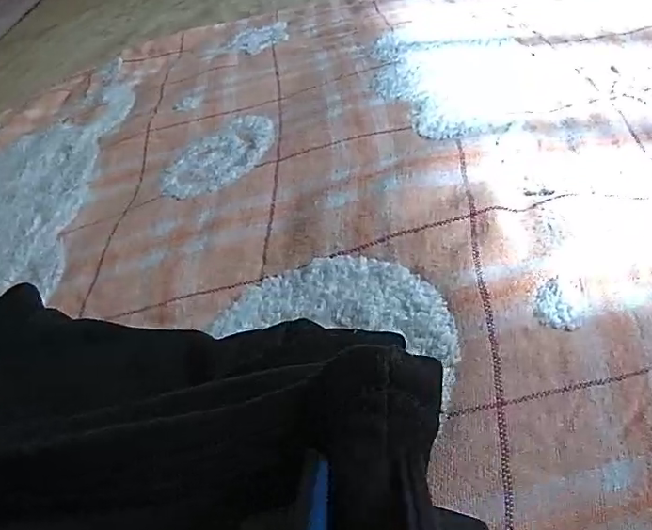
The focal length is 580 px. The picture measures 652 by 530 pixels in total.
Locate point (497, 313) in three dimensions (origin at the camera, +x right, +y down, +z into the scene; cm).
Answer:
(5.2, 1.4, 16.9)

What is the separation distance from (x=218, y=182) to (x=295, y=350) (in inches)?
5.12

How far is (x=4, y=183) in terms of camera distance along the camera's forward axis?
1.122 feet

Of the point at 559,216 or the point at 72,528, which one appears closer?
the point at 72,528

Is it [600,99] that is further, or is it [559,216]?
[600,99]

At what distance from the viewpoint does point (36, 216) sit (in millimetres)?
297

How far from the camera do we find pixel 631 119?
226mm

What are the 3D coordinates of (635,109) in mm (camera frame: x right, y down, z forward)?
(139, -74, 231)

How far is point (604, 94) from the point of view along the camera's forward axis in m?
0.245

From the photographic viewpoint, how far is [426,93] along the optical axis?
0.909ft

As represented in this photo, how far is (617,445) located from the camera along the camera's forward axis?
0.129 meters

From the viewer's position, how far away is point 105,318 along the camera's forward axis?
21.7 centimetres

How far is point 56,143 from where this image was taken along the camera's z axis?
1.184ft

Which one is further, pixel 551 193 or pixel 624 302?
pixel 551 193

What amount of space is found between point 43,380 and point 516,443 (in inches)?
6.13

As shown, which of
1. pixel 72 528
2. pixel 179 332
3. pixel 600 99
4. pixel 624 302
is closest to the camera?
pixel 72 528

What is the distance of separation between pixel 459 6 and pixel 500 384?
301 mm

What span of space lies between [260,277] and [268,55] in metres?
0.224

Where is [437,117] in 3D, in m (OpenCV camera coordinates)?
(0.050, -0.069, 0.257)

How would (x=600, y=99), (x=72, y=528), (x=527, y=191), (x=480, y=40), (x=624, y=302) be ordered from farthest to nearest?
(x=480, y=40), (x=600, y=99), (x=527, y=191), (x=624, y=302), (x=72, y=528)

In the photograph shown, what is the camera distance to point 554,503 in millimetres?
123

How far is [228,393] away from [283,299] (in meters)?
0.049

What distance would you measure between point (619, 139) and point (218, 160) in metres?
0.186
